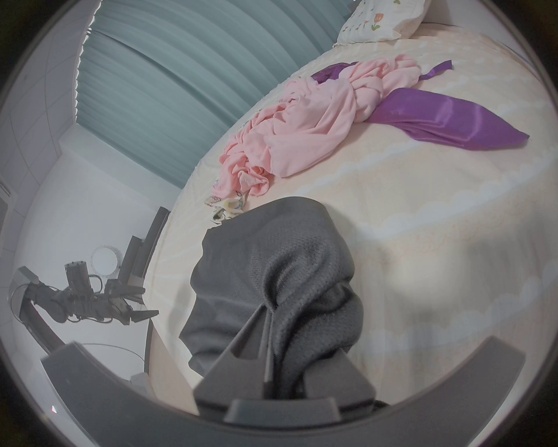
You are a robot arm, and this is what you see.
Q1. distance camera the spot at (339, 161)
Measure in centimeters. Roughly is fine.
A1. Approximately 16 centimeters

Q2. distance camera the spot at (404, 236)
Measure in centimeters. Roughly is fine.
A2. Approximately 9 centimeters

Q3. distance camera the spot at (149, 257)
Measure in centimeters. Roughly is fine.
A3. Approximately 188 centimeters

